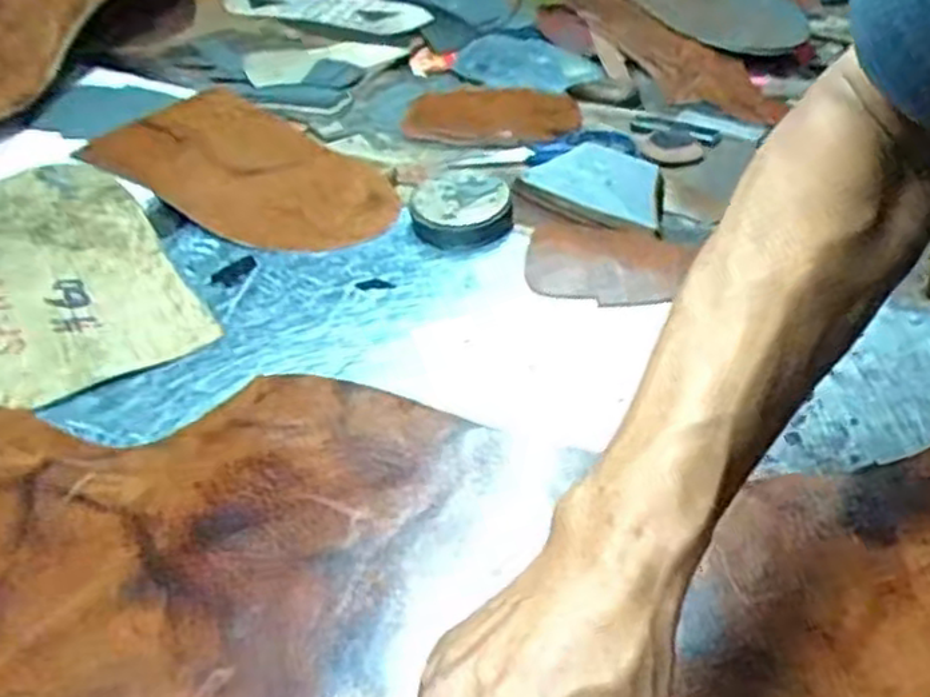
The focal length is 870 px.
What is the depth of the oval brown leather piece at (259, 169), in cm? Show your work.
Edge pixels: (80, 153), (399, 212)
Physical size ≈ 27.7 cm
Apparent size = √((399 − 80)² + (212 − 153)²) = 324 px
Distance = focal length × physical size ÷ apparent size = 870 × 27.7 ÷ 324 = 74.4 cm
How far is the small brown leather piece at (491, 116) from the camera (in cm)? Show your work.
Edge pixels: (403, 117), (582, 117)
Physical size ≈ 17.7 cm
Apparent size = 582 − 403 = 179 px
Distance = focal length × physical size ÷ apparent size = 870 × 17.7 ÷ 179 = 86.0 cm
